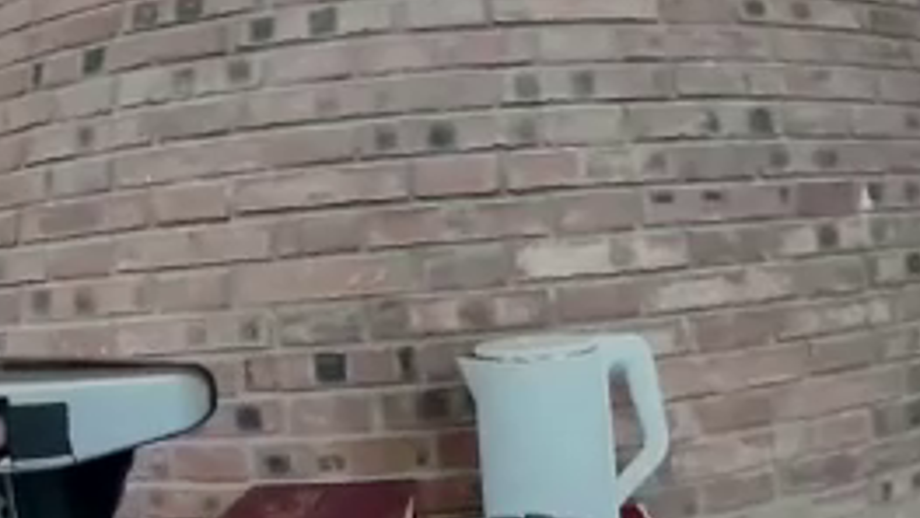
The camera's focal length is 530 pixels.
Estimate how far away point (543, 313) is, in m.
0.676
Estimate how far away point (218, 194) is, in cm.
64.3
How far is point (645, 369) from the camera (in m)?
0.549
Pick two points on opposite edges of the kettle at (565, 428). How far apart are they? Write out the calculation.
Real size ≈ 20.0 cm
Edges: (480, 428), (666, 428)
Apparent size = 666 - 480 = 186 px
